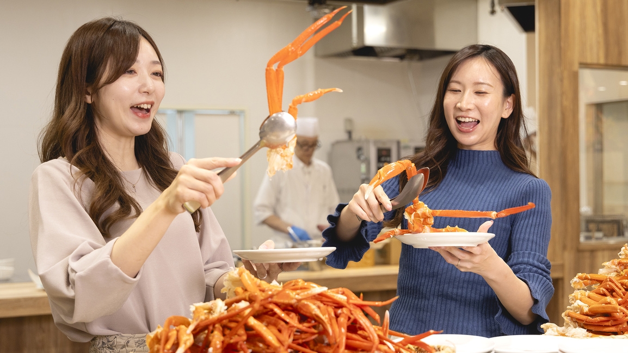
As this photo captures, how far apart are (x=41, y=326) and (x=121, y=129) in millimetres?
1928

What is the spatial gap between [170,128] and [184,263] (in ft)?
13.9

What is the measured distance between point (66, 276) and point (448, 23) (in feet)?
18.1

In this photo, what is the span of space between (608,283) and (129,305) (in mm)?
1113

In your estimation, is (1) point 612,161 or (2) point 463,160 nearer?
(2) point 463,160

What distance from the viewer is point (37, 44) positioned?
502cm

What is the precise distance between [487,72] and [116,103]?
1.04 m

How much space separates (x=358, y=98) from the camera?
6508mm

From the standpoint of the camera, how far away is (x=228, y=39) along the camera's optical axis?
586 centimetres

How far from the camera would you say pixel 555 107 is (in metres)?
3.29

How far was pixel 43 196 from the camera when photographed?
1284mm

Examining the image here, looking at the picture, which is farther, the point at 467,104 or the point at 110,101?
the point at 467,104

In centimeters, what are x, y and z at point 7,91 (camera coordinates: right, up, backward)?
(-252, 70, -494)

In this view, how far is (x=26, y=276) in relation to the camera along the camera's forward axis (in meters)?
4.73

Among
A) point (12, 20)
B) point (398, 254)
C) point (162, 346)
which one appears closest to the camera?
point (162, 346)

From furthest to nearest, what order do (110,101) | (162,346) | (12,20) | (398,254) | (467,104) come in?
(12,20) > (398,254) > (467,104) > (110,101) > (162,346)

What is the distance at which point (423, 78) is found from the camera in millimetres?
6750

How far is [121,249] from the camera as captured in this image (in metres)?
1.11

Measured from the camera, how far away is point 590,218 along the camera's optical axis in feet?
11.5

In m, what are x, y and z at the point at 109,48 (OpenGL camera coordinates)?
(-0.48, 0.30, -1.42)

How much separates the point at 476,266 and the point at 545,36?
7.65ft

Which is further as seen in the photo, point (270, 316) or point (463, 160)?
point (463, 160)

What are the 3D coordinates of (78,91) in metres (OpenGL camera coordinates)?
(-0.57, 0.21, -1.44)
